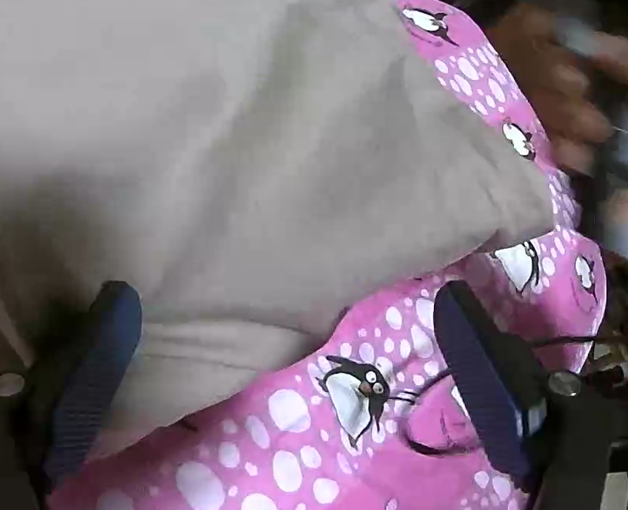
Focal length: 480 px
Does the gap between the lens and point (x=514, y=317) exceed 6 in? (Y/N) Y
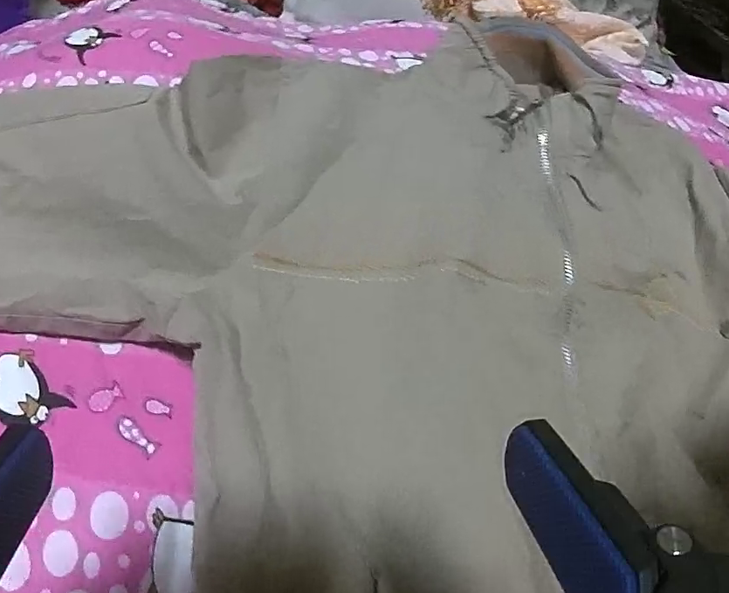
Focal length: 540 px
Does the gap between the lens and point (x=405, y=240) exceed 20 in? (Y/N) N
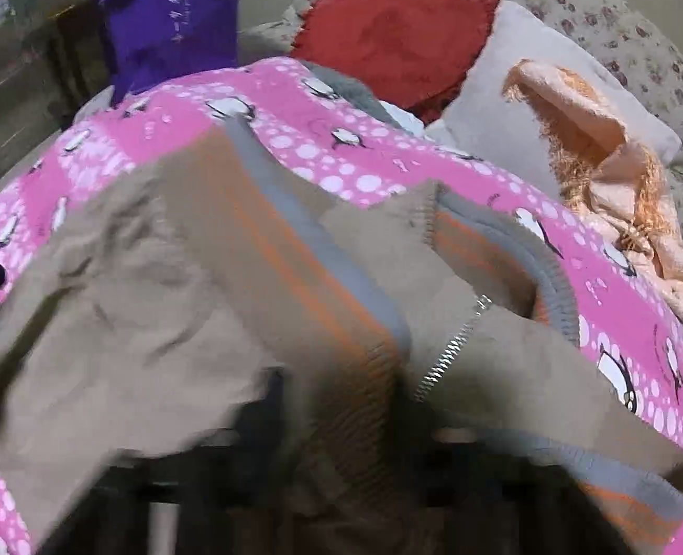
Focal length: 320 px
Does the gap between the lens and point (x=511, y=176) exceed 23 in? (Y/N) N
